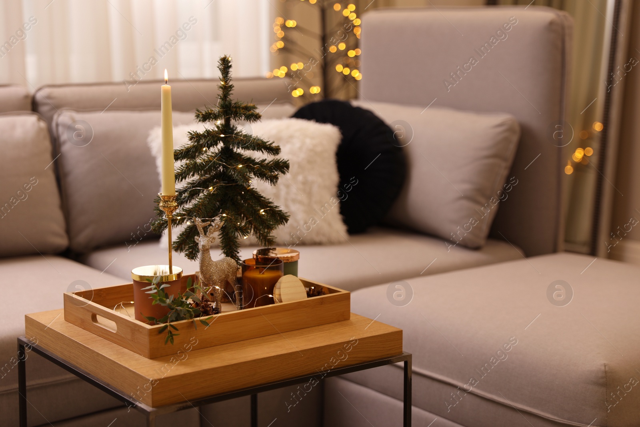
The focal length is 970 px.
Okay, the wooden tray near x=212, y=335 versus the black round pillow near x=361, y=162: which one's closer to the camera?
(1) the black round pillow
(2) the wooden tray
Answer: (2)
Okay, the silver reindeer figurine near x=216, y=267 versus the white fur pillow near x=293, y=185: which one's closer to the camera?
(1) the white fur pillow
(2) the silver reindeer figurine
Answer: (2)
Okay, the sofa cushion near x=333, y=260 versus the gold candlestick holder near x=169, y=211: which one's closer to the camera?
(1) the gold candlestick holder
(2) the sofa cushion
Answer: (1)
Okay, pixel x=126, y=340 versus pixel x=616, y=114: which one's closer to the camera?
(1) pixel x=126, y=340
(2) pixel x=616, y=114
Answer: (1)
